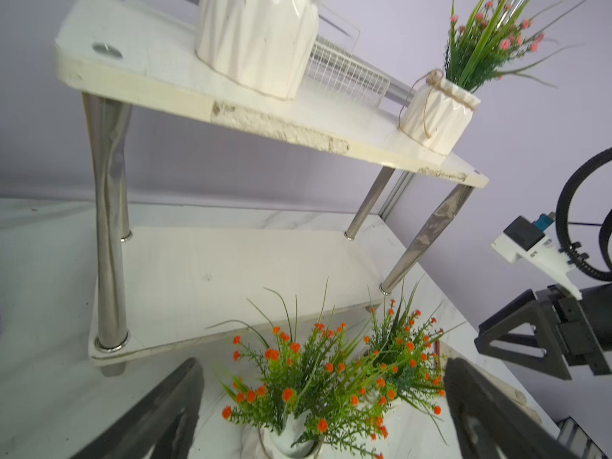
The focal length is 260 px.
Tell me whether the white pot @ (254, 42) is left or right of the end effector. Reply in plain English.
To reach the white pot @ (254, 42), the hand has to go left.
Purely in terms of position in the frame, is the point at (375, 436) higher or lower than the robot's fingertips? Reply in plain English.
The point at (375, 436) is lower in the frame.
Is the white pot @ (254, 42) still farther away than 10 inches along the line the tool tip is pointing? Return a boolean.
False
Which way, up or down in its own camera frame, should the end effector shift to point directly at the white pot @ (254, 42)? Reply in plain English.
Per the wrist feed, pointing the jaws at the white pot @ (254, 42) needs a move up.
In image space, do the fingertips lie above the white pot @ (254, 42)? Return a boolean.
False.
